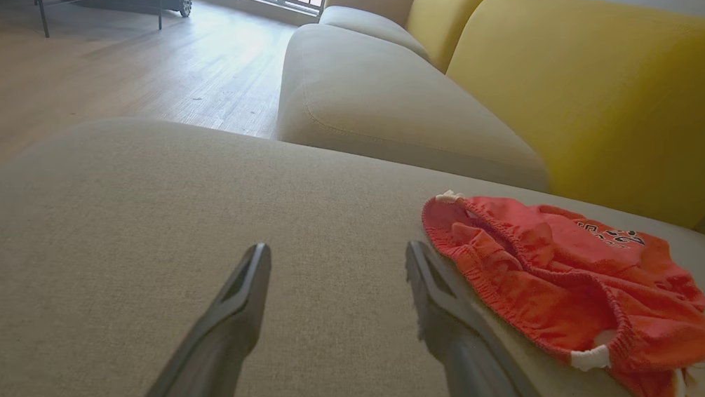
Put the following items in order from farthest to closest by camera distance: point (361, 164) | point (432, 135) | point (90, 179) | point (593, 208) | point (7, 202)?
1. point (432, 135)
2. point (593, 208)
3. point (361, 164)
4. point (90, 179)
5. point (7, 202)

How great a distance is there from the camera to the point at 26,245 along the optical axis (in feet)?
0.670

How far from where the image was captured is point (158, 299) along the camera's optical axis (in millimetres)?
195

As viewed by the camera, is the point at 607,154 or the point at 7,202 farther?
the point at 607,154

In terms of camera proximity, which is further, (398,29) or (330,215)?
(398,29)

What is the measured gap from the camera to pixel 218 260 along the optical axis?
0.229 meters

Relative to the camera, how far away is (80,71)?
120.9cm

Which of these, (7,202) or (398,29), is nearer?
(7,202)

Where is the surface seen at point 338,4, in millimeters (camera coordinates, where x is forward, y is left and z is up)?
(2338, 99, 1329)

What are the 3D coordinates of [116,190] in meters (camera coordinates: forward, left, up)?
(0.266, 0.192, 0.006)

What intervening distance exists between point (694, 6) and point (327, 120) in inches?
38.37

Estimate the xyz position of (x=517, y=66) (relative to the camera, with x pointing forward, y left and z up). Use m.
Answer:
(0.994, -0.467, 0.376)

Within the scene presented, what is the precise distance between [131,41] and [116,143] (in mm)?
1701

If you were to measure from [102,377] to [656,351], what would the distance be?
0.317 metres

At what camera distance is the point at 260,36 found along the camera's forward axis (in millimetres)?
2329

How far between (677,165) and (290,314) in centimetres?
78.9

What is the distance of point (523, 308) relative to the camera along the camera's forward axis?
0.254m

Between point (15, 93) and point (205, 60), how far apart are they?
826 mm

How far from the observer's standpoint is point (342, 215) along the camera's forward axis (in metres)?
0.306

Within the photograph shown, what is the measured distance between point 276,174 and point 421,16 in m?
1.943

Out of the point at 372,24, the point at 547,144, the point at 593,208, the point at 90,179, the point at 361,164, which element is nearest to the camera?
the point at 90,179

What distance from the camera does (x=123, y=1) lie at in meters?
1.966

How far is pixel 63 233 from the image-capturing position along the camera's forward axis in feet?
0.715
